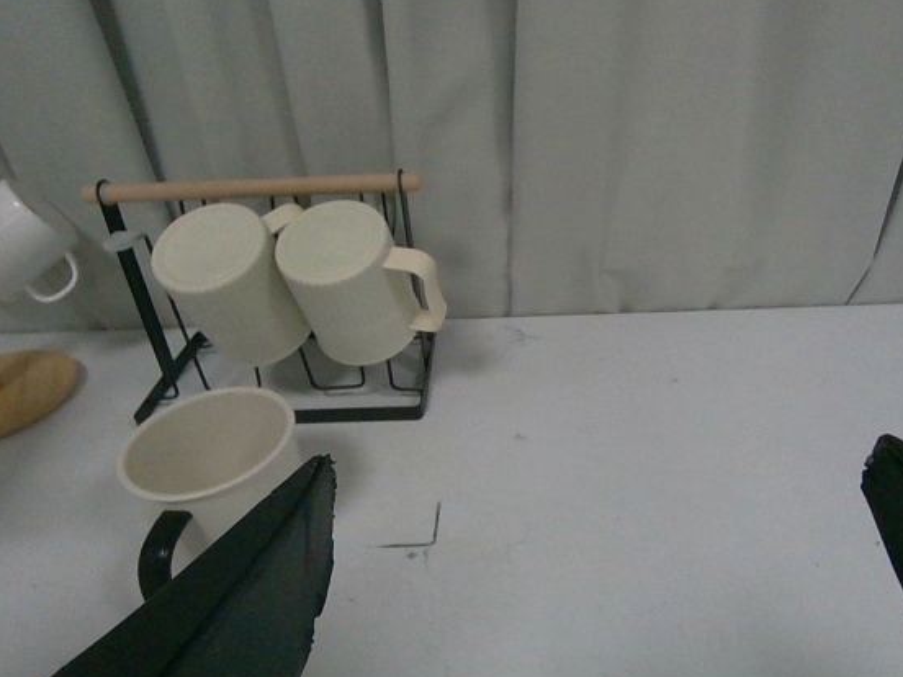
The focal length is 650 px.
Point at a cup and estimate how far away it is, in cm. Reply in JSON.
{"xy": [347, 273], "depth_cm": 41.2}
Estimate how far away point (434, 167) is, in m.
0.533
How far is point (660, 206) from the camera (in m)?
0.562
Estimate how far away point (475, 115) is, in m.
0.507
